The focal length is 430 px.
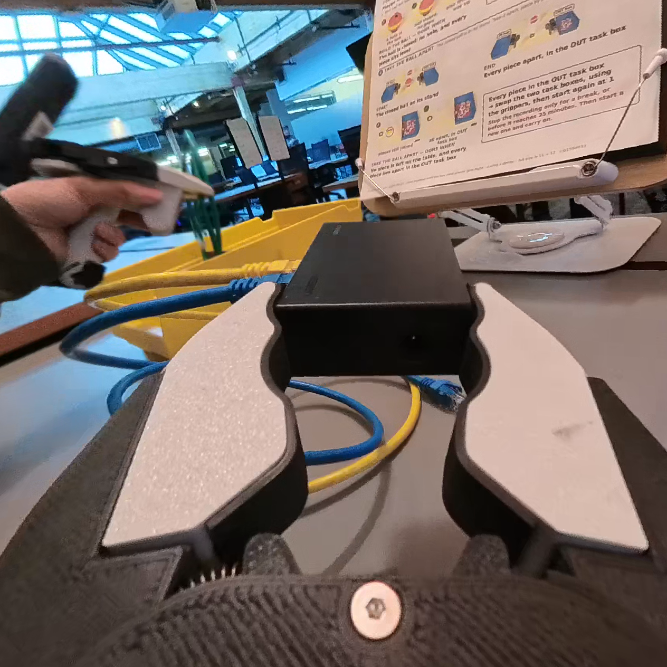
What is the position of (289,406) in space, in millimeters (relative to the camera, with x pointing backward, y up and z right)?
(-85, -14, -8)

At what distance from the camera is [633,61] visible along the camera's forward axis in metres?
0.289

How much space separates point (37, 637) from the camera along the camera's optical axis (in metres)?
0.057

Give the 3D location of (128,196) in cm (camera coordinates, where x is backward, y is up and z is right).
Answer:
(-39.5, 12.4, -17.9)

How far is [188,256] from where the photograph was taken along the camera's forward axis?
2.030 ft

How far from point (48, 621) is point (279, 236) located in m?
0.437

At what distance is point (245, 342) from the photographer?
103 mm

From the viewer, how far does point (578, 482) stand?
6.6 centimetres

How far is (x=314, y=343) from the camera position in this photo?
119 millimetres

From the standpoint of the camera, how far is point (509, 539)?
6.7 centimetres

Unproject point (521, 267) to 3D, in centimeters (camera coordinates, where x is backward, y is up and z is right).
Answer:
(-42.4, 7.0, 20.0)

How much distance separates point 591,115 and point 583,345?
186 mm

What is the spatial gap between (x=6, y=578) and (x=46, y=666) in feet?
0.049

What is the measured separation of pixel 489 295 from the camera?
11.4 centimetres

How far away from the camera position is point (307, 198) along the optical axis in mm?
4068
